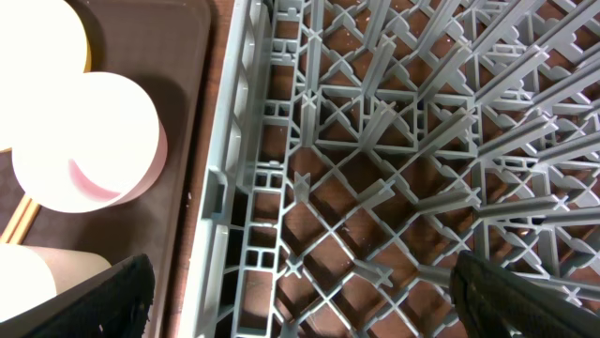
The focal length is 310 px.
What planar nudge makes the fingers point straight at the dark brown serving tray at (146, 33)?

Left 162 mm; up 67 mm

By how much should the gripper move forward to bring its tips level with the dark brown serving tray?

279 mm

